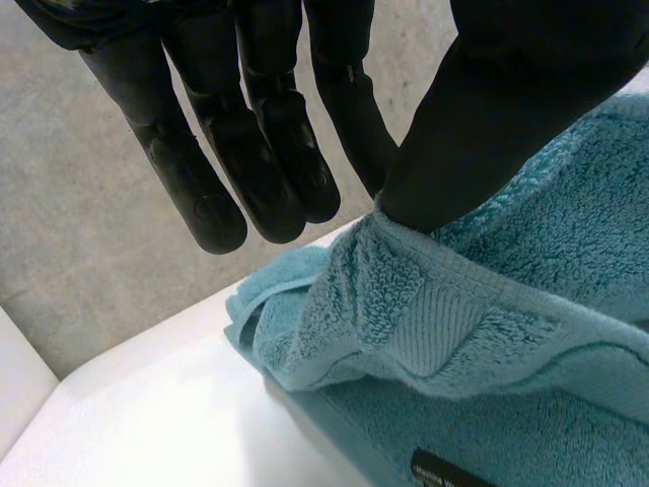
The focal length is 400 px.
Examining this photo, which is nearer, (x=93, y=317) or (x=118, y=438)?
(x=118, y=438)

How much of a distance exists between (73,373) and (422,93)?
2.333 ft

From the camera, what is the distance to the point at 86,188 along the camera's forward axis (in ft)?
1.87

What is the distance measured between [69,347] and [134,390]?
0.26 m

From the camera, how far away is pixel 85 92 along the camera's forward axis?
54.7 centimetres

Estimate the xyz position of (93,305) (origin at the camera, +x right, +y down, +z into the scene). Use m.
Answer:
(-0.352, 0.090, 0.601)

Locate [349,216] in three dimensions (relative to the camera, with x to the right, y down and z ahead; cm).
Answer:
(4.1, -5.2, 68.4)

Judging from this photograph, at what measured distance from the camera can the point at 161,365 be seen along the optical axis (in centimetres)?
45.3

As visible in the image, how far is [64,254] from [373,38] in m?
0.58

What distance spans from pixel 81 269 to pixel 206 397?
1.205 ft

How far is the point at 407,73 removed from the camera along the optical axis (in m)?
0.67

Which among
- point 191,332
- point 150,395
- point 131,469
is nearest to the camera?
point 131,469

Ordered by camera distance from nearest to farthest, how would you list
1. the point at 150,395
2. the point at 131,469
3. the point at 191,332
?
the point at 131,469 → the point at 150,395 → the point at 191,332

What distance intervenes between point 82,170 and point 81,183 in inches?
0.69

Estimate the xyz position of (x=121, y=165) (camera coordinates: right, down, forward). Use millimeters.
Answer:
(-297, -118, 575)

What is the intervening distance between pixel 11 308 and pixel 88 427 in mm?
295

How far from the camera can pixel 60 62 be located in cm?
53.2

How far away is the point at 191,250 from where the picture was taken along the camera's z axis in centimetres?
62.3

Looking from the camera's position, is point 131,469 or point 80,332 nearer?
point 131,469

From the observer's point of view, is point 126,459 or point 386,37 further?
point 386,37

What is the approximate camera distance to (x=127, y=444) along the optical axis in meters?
0.33

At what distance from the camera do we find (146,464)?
11.47 inches

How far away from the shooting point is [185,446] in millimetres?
290
